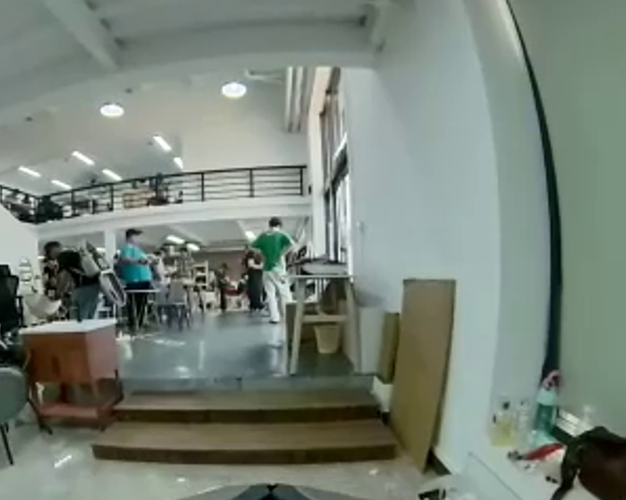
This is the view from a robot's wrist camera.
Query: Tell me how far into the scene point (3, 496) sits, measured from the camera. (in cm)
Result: Maybe 79.6 cm.
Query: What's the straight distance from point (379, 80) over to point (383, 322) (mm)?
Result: About 1791 mm.
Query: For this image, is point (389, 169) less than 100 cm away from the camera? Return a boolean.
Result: False
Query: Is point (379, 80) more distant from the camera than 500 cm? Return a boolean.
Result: False
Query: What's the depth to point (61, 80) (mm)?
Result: Somewhere near 1974 mm.
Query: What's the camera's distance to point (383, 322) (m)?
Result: About 2.209 m.
